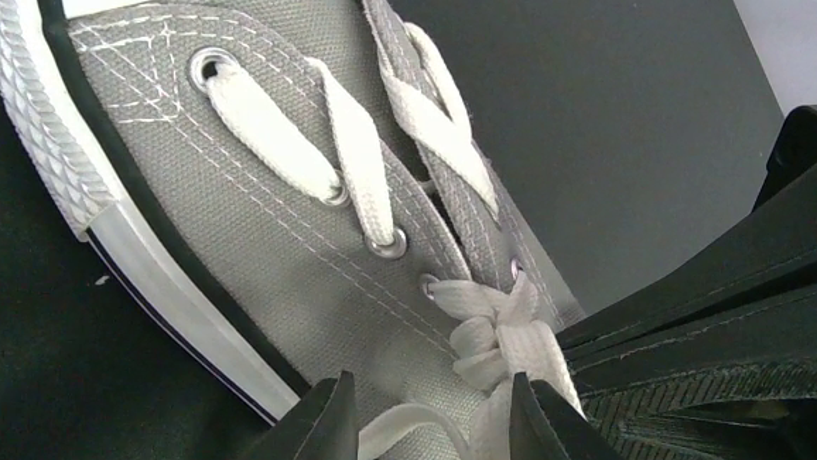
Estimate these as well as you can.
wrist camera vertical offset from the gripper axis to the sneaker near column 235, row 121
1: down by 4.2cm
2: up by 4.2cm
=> 2
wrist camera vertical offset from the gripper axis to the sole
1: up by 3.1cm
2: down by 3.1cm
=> 1
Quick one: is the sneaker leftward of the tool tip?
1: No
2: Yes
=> 2
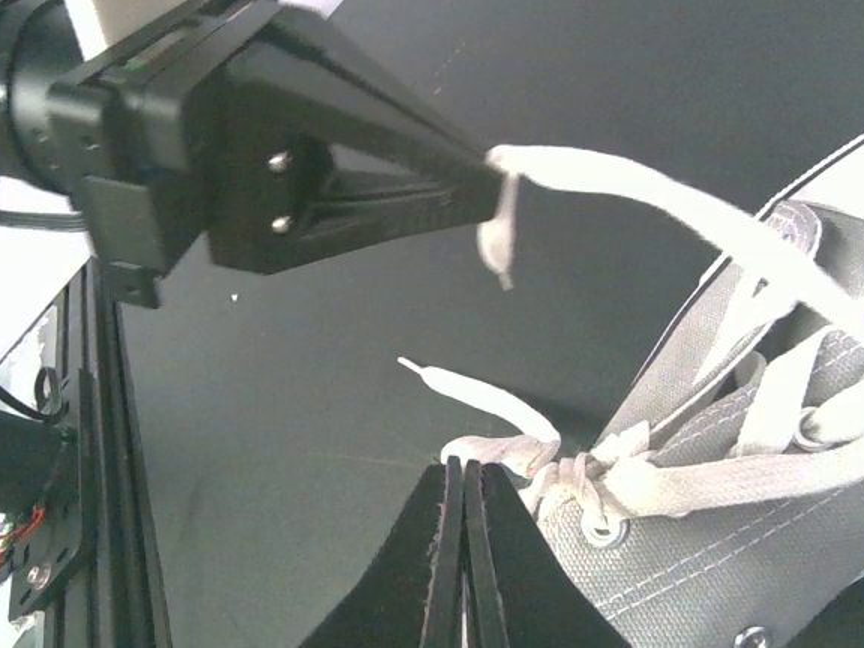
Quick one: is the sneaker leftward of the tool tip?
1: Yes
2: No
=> 2
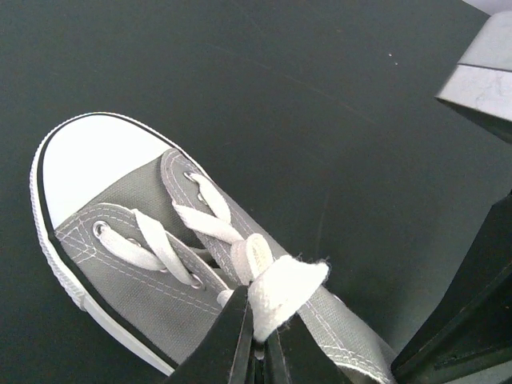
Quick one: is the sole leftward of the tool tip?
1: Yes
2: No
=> 1
